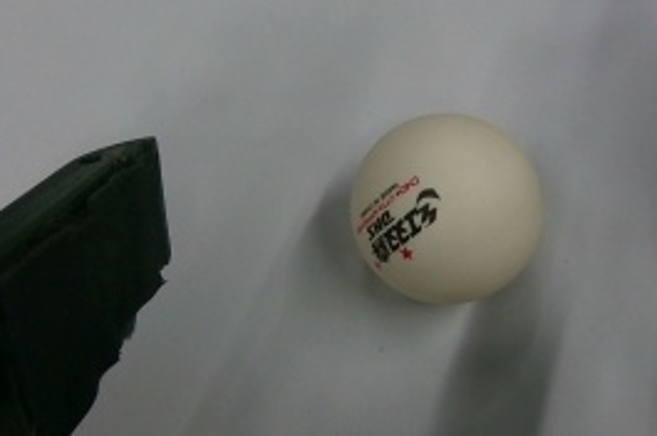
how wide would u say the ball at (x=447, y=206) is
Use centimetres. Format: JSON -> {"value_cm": 4}
